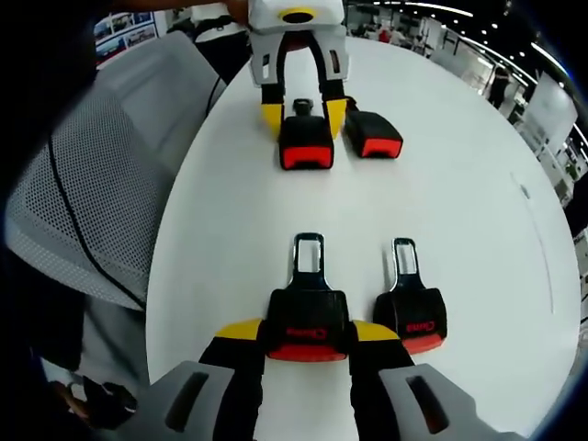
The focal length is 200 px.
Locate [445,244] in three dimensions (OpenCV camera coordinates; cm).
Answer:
(14.2, 1.6, 15.3)

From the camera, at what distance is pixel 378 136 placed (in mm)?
174

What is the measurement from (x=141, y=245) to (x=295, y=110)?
0.259 meters

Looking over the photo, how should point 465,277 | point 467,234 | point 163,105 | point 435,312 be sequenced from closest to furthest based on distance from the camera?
point 435,312
point 465,277
point 467,234
point 163,105

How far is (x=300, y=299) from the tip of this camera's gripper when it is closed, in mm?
21

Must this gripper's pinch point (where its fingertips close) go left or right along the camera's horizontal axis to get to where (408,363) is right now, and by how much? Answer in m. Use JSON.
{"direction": "right", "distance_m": 0.040}

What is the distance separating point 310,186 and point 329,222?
0.042 metres

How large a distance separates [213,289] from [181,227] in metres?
0.072

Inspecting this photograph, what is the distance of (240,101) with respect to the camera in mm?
272

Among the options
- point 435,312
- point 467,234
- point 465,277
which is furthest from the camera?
point 467,234

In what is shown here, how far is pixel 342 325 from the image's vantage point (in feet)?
0.339

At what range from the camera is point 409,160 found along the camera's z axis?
0.662 feet

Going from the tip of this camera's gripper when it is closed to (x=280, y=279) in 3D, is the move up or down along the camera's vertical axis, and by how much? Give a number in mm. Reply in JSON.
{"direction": "up", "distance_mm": 23}

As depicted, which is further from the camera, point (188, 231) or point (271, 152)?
point (271, 152)

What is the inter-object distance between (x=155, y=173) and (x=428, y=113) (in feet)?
1.536

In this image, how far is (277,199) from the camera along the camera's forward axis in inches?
6.92

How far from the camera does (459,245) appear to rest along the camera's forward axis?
5.97 inches

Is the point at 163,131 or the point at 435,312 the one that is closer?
the point at 435,312

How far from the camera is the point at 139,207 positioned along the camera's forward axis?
0.162 metres

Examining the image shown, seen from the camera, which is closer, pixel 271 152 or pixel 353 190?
pixel 353 190

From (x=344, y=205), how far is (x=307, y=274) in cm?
7.3

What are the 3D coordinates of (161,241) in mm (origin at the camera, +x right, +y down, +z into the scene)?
(-138, 13, 158)

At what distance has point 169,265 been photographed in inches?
5.81

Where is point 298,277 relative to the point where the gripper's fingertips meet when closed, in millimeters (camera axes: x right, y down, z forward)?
(-5, -27, 12)

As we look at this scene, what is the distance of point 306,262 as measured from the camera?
149mm

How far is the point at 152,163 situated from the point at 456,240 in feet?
1.207

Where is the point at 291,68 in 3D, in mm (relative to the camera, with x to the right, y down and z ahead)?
(-20, -386, 354)
